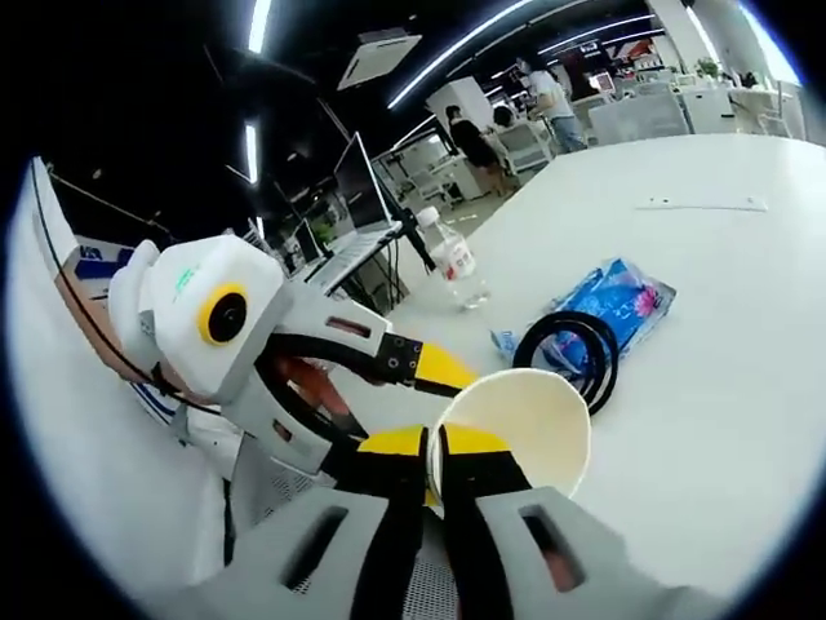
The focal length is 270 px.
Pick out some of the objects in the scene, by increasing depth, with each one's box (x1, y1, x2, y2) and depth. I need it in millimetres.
black cable coil: [512, 311, 620, 416], 199 mm
blue tissue pack: [492, 258, 676, 378], 236 mm
clear plastic bottle: [417, 207, 490, 310], 399 mm
black computer monitor: [334, 133, 391, 229], 670 mm
black computer monitor: [294, 220, 321, 264], 1438 mm
white office chair: [497, 123, 554, 174], 2429 mm
white desk: [431, 155, 488, 200], 4114 mm
white office chair: [410, 169, 450, 204], 4759 mm

